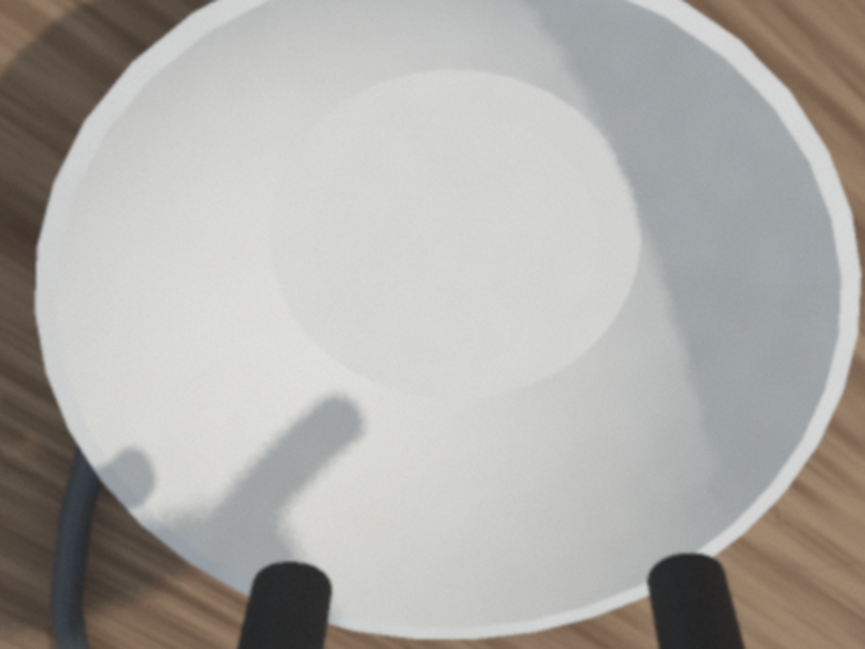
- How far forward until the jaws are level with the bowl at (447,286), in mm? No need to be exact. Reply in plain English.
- Looks like 76 mm.
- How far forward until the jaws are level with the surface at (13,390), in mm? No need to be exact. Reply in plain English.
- Looks like 79 mm.
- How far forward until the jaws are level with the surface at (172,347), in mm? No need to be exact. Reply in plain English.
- Looks like 58 mm.
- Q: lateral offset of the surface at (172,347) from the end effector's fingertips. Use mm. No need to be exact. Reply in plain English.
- Estimate: 55 mm to the left.
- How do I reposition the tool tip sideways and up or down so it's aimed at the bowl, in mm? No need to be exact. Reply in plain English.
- Needs 7 mm to the left and 2 mm up to point at the bowl.
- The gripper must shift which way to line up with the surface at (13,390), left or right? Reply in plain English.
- Looks like left.
